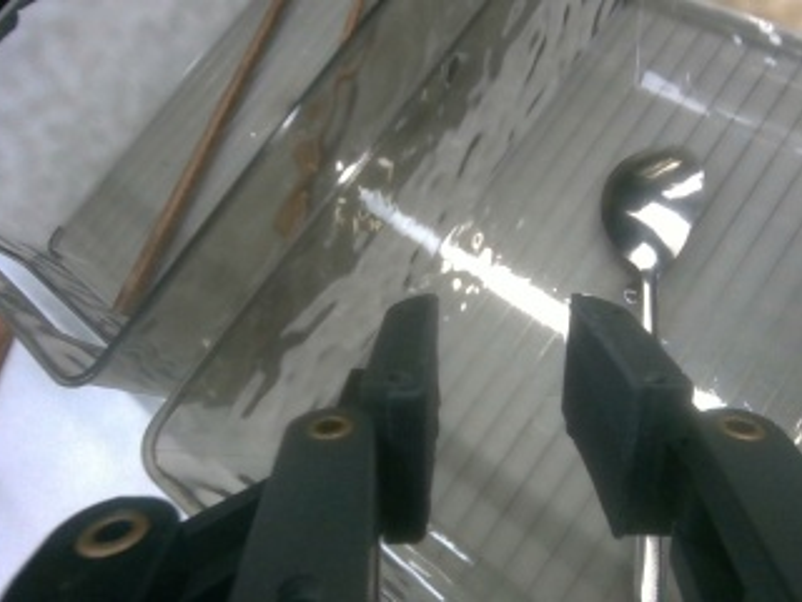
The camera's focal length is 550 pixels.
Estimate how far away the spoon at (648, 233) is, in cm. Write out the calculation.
Real size ≈ 3.1 cm
Endpoints: (603, 217), (683, 247)
Size in the image = sqrt((683 - 603)^2 + (247 - 217)^2) = 85 px
Distance = focal length * real size / size in the image = 550 * 3.1 / 85 = 20.1 cm
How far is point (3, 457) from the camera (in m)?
0.243
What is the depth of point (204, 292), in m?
0.172
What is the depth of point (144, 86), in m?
0.276
